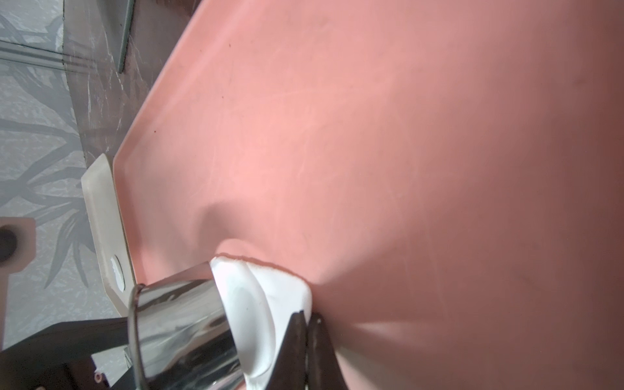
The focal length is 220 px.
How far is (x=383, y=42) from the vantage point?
0.06m

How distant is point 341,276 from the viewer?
0.09 metres

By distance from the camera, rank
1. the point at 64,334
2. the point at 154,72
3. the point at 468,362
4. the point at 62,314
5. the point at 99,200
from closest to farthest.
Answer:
the point at 468,362 < the point at 64,334 < the point at 154,72 < the point at 99,200 < the point at 62,314

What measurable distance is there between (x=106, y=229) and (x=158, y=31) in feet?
1.50

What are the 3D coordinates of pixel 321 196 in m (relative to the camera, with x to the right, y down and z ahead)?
(0.007, 0.000, 0.085)

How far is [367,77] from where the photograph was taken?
0.222 feet

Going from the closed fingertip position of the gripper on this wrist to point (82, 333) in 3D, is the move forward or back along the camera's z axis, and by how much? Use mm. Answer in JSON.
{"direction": "forward", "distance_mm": 30}

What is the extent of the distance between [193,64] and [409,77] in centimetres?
12.5

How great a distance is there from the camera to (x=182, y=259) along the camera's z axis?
194 millimetres

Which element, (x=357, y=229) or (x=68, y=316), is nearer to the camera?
(x=357, y=229)

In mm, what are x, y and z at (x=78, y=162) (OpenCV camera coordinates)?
(-591, -84, 572)

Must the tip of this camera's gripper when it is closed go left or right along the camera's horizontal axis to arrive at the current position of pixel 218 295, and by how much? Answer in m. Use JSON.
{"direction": "left", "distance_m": 0.044}

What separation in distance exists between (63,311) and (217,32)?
0.76 meters

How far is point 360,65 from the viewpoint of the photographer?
6.8 cm

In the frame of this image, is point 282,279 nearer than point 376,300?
No

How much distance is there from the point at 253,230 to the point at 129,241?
0.840 ft

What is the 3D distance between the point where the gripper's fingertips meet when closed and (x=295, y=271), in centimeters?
2.0

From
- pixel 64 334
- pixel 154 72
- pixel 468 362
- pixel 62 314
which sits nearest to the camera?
pixel 468 362

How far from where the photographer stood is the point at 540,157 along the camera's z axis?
47 millimetres

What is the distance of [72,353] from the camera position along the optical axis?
0.12 meters

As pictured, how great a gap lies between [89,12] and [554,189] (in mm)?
475

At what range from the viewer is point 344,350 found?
0.09 m

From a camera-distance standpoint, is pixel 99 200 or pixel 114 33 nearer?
pixel 114 33

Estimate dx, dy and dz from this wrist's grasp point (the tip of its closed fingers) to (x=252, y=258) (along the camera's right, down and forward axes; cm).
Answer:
(-3.0, -1.9, 2.7)

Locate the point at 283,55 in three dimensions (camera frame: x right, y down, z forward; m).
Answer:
(-0.009, -0.052, 0.088)

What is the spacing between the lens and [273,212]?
10.5 centimetres

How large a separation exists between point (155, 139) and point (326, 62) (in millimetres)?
181
